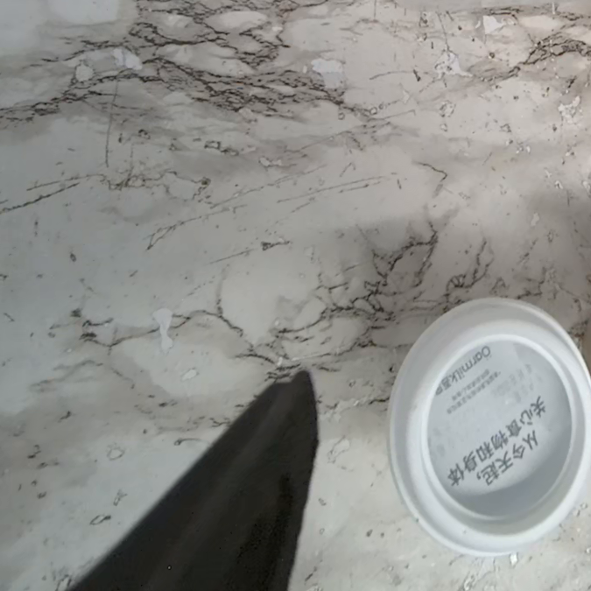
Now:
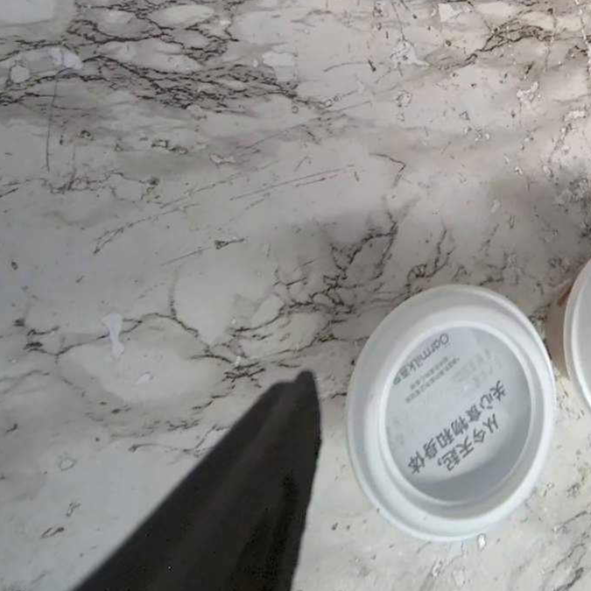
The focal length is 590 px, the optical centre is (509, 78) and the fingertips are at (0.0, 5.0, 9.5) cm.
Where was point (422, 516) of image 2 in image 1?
[461, 529]
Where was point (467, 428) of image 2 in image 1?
[507, 442]
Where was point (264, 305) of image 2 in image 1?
[307, 307]
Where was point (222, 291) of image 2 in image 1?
[267, 291]
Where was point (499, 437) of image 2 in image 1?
[538, 454]
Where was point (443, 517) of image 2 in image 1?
[482, 531]
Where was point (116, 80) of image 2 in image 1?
[173, 81]
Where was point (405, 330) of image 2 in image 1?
[448, 341]
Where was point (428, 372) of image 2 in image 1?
[469, 384]
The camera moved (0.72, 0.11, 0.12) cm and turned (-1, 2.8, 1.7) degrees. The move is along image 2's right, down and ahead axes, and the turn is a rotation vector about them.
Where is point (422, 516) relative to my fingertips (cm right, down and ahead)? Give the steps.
Same point in image 1: (461, 529)
Lens distortion: small
Without the rotation = (461, 529) rotated by (1, -2.8, -1.7) degrees = (446, 517)
Parallax in x = 446 - 422 = 24 px
Pixels from centre = 446 - 509 = -63 px
Depth = (focal length * move right - pixels from centre * move ahead) / parallax = (590 * 0.72 - (-63) * 0.12) / 24 = (424.8 - (-7.56)) / 24 = 432.36 / 24 = 18.0 cm
Right of the camera: about -2.7 cm
Down from the camera: about 12.5 cm
Offset = (right, down, depth) - fingertips = (-2.7, 12.5, 18.0) - (0.0, 5.0, 9.5) = (-2.7, 7.5, 8.5) cm
Between the fingers? no
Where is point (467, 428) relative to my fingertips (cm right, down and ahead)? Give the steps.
Same point in image 1: (507, 442)
Lens distortion: small
Without the rotation = (507, 442) rotated by (1, -2.8, -1.7) degrees = (489, 429)
Parallax in x = 489 - 467 = 22 px
Pixels from centre = 489 - 509 = -20 px
Depth = (focal length * move right - pixels from centre * move ahead) / parallax = (590 * 0.72 - (-20) * 0.12) / 22 = (424.8 - (-2.4)) / 22 = 427.2 / 22 = 19.4 cm
Right of the camera: about -1.4 cm
Down from the camera: about 10.8 cm
Offset = (right, down, depth) - fingertips = (-1.4, 10.8, 19.4) - (0.0, 5.0, 9.5) = (-1.4, 5.8, 9.9) cm
Between the fingers? no
